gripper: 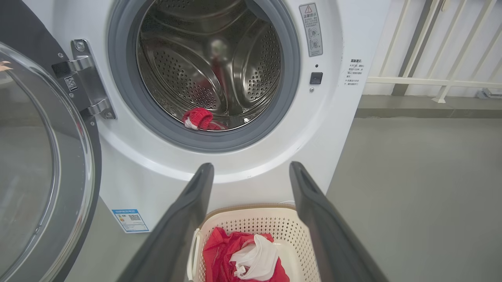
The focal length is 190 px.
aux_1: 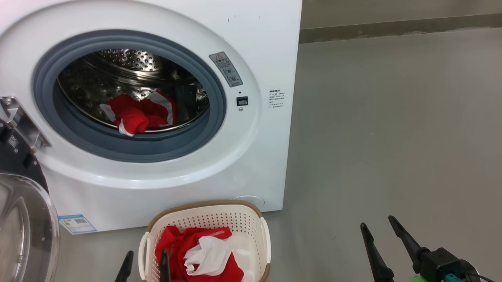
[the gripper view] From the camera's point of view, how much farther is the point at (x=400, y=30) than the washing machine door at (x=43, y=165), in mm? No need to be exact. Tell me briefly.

Something like 941 millimetres.

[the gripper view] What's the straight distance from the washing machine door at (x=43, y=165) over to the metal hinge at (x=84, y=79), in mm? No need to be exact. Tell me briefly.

Around 153 millimetres.

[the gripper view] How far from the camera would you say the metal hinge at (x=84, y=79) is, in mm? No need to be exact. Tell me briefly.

Close to 304 millimetres.

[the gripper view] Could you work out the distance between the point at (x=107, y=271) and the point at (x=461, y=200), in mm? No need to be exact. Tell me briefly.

Close to 1293 millimetres.

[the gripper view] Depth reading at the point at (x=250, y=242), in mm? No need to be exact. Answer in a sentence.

It's roughly 520 millimetres from the lens.

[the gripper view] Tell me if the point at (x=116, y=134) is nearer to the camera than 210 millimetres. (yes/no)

No.

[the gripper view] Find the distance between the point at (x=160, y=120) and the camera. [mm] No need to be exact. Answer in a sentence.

It's 404 millimetres away.

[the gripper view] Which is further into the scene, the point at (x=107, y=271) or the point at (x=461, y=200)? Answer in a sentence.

That would be the point at (x=461, y=200).

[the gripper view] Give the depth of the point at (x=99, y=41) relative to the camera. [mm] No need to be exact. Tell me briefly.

299 millimetres from the camera.

